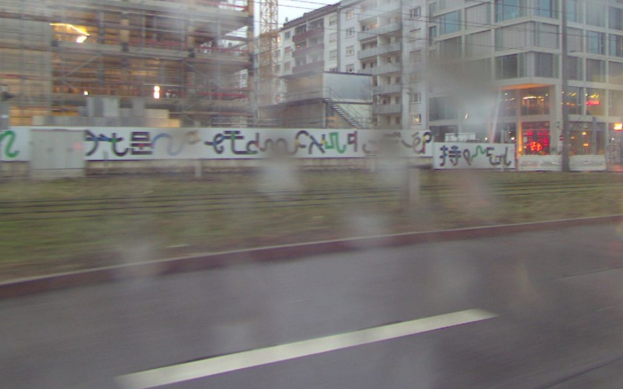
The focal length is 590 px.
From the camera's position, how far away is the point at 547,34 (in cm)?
6279

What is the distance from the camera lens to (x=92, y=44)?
42.5 m

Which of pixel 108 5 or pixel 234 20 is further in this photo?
pixel 234 20

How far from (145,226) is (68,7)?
3909 centimetres

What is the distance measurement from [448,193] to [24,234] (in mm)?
12669

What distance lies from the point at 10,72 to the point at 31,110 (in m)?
3.31

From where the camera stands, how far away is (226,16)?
4820 centimetres

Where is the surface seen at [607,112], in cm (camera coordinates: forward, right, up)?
(6912, 3454, 923)

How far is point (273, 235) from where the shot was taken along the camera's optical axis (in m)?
8.43

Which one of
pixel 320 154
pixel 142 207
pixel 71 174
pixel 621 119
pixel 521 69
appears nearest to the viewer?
pixel 142 207

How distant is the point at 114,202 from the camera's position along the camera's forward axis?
15196mm

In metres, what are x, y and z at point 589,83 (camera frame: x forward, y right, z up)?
(67.31, 31.77, 12.26)

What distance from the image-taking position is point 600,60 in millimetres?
68202

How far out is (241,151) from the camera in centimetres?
4020

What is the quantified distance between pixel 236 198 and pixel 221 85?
32085 millimetres

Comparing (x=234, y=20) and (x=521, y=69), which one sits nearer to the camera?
(x=234, y=20)

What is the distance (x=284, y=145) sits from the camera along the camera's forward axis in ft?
136

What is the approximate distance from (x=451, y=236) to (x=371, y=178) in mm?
16263

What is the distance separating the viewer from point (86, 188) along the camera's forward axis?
19.6m

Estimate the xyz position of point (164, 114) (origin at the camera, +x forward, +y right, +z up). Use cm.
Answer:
(3890, -991, 517)

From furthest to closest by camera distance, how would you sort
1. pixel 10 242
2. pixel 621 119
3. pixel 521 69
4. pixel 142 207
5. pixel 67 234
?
pixel 621 119, pixel 521 69, pixel 142 207, pixel 67 234, pixel 10 242

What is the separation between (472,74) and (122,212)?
61.2 m
